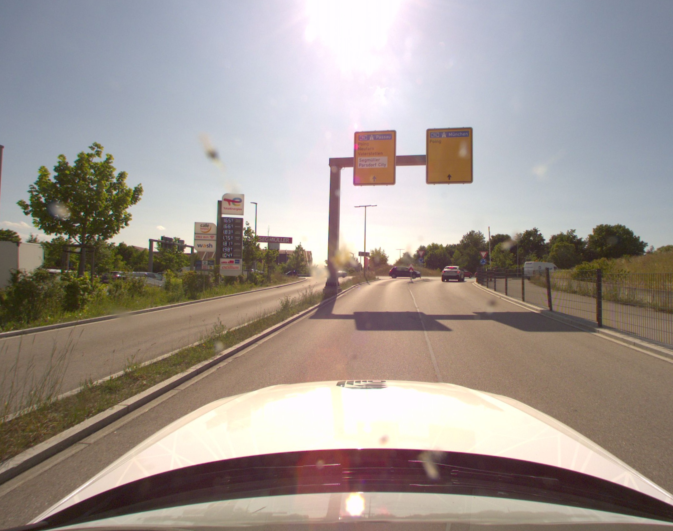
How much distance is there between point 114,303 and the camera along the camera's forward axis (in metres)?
10.8

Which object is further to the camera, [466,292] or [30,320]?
[466,292]

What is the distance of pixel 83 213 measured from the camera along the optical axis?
11148 mm

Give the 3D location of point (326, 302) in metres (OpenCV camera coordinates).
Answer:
(-0.36, 1.58, 13.06)

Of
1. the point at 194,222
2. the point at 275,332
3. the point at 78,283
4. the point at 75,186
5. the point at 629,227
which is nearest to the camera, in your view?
the point at 275,332

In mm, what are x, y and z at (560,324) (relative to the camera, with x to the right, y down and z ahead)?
(5625, 1460, 7170)

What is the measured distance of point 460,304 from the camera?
11.3 meters

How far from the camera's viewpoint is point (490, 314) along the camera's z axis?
8979 mm

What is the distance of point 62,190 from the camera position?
1021 cm

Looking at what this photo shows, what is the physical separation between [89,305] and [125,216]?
3.23 meters

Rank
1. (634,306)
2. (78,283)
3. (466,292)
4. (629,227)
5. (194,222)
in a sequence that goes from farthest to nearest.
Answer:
(629,227), (194,222), (466,292), (634,306), (78,283)

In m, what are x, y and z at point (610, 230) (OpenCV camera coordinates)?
(64.57, -8.08, 66.63)

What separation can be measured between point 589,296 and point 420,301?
31.1 feet

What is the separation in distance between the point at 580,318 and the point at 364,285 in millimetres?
16574

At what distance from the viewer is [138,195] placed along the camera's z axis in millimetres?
12244

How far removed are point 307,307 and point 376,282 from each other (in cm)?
1816

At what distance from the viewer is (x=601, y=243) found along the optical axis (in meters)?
67.6

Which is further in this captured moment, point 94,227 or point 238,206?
point 238,206

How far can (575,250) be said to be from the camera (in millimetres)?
62985

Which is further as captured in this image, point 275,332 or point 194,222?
point 194,222

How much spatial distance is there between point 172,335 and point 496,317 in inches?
334

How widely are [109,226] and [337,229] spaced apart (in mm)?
9843

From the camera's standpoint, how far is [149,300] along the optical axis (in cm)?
1169
